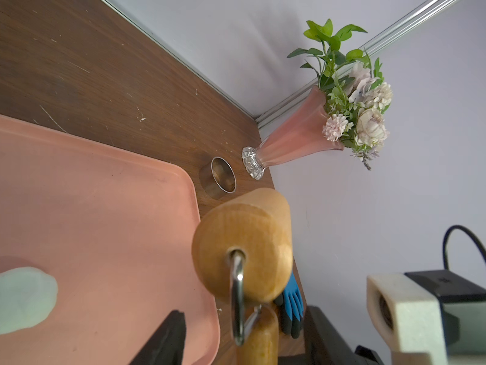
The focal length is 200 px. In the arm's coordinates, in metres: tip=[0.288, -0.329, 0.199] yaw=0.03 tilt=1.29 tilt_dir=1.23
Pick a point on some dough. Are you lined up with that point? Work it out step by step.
Dough: at (10, 300)
Where the gripper would land if lowered vertically: (80, 329)
Error right in the image ≈ -0.059 m
Error up in the image ≈ 0.014 m
Image right, in the arm's axes = (cos(yaw), sin(yaw)) = (cos(0.03), sin(0.03)) = (1.000, 0.030)
Image up, in the arm's axes = (-sin(yaw), cos(yaw)) = (-0.030, 1.000)
Move = error right × image right + error up × image up = -0.059 × (1.000, 0.030) + 0.014 × (-0.030, 1.000) = (-0.059, 0.012) m
Target = tip + move = (0.288, -0.329) + (-0.059, 0.012) = (0.229, -0.317) m
Length of the move = √((-0.059)² + 0.012²) = 0.060 m
Lined up (within 0.02 m)? 0.060 ≥ 0.02, so no
